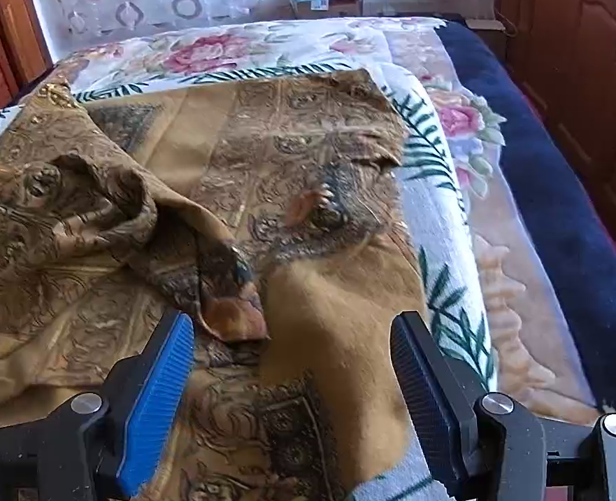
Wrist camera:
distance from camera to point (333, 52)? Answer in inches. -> Roughly 43.6 inches
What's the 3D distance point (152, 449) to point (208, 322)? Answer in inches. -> Roughly 4.2 inches
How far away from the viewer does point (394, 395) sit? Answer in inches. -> Roughly 5.5 inches
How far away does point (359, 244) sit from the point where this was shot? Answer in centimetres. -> Roughly 20.1 centimetres
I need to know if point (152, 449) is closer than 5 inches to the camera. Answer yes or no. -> Yes
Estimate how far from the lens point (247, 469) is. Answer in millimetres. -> Roughly 141 millimetres
